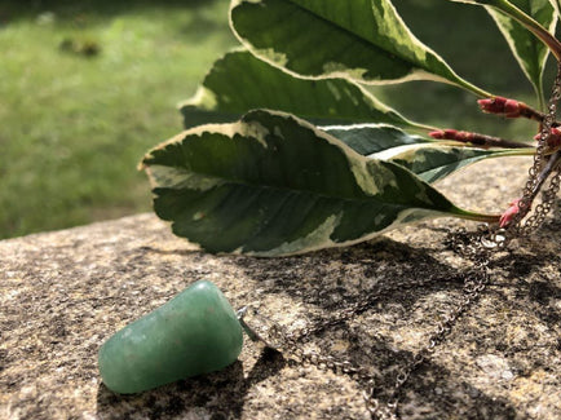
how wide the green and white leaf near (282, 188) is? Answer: 0.028 m
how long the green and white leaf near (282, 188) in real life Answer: 0.069 m
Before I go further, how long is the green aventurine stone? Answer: 0.026 m
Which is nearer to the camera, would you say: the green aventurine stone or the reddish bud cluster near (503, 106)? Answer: the green aventurine stone
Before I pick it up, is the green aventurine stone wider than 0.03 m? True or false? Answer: false
